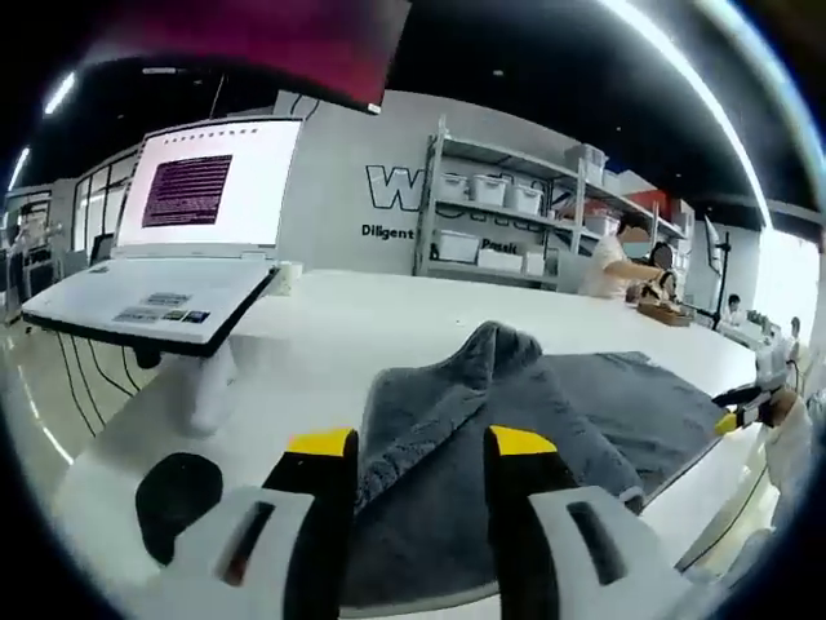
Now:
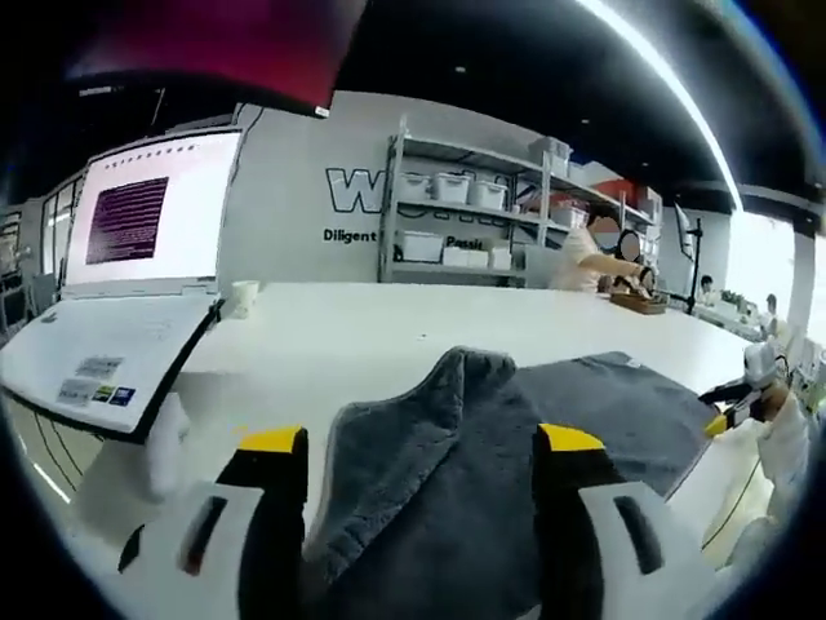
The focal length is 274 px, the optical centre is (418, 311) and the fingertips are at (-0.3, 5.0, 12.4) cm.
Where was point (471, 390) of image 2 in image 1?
[500, 363]
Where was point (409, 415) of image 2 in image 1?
[443, 380]
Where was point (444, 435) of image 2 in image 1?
[474, 395]
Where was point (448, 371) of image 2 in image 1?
[481, 340]
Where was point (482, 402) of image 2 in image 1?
[508, 375]
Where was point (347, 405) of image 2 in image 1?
[387, 369]
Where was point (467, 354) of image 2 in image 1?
[499, 328]
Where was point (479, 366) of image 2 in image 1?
[509, 342]
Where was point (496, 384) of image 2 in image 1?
[522, 362]
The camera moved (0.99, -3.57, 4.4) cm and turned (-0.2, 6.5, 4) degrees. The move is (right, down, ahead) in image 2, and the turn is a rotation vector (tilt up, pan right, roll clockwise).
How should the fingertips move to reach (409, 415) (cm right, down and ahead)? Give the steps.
In image 1: (443, 380)
Lens distortion: too large to triangulate
Depth by eye ≈ 30.6 cm
Right of the camera ≈ -1.0 cm
Down from the camera ≈ 12.2 cm
From the fingertips = (right, down, depth) - fingertips = (-1.0, 12.2, 30.6) - (-0.3, 5.0, 12.4) = (-0.7, 7.2, 18.2) cm
If I closed now, would that point be between the fingertips? no
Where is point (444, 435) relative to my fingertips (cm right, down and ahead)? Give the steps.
In image 1: (474, 395)
Lens distortion: too large to triangulate
Depth by eye ≈ 25.4 cm
Right of the camera ≈ 2.6 cm
Down from the camera ≈ 12.5 cm
From the fingertips = (right, down, depth) - fingertips = (2.6, 12.5, 25.4) - (-0.3, 5.0, 12.4) = (2.9, 7.5, 13.0) cm
If I closed now, would that point be between the fingertips? no
